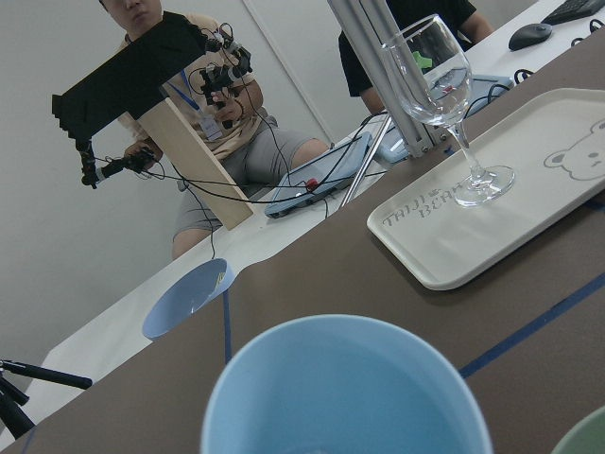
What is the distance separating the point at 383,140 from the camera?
3.404 feet

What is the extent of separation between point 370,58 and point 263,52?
194.8 centimetres

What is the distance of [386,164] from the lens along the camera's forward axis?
0.985 m

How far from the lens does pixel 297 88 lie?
2486 millimetres

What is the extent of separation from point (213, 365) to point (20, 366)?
23.90 inches

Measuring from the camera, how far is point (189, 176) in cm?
123.0

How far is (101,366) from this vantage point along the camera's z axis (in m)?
1.054

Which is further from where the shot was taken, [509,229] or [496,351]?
[509,229]

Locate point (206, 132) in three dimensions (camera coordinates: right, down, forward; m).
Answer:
(-0.347, -0.348, 1.584)

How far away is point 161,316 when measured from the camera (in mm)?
855

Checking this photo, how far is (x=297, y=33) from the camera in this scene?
2383 mm

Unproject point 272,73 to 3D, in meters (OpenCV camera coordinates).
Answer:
(-0.168, -0.865, 2.435)

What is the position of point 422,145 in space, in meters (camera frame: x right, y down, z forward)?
(0.178, -0.126, 0.659)

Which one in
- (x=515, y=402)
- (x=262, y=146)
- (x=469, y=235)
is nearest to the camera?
(x=515, y=402)

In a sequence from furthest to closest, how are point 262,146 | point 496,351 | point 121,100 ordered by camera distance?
point 262,146, point 121,100, point 496,351

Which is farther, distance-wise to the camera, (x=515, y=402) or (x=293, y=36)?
(x=293, y=36)

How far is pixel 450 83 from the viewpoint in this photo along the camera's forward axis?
436 mm

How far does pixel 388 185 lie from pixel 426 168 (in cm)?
6.3

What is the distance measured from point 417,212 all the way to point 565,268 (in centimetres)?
21.4

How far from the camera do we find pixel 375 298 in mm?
465

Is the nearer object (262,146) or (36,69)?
(262,146)

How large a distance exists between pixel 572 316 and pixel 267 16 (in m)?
2.366

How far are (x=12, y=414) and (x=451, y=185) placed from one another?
2.952 ft
